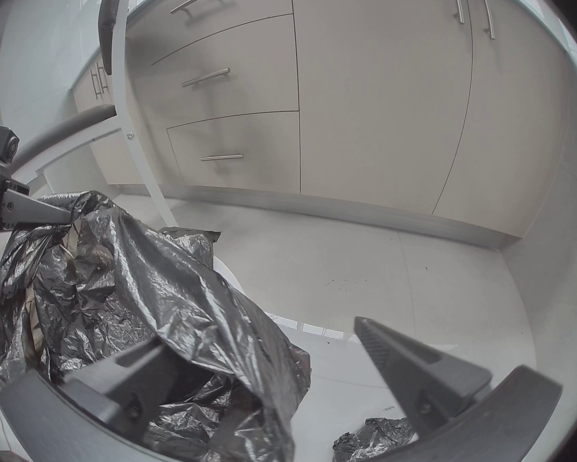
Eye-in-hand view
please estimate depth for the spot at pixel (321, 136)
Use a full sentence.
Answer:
The distance between the lens and the spot at pixel (321, 136) is 38.4 cm.
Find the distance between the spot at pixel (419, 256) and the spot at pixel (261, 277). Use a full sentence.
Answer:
The vector from the spot at pixel (419, 256) to the spot at pixel (261, 277) has a length of 45.4 cm.
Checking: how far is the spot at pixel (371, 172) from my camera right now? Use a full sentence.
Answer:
The range from the camera to the spot at pixel (371, 172) is 40.5 cm.
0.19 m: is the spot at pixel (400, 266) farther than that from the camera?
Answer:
Yep.
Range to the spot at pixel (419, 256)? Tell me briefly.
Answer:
The depth of the spot at pixel (419, 256) is 45.6 cm.
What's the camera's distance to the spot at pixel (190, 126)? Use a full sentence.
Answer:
Relative to the camera, the spot at pixel (190, 126) sits at a depth of 44.1 cm.
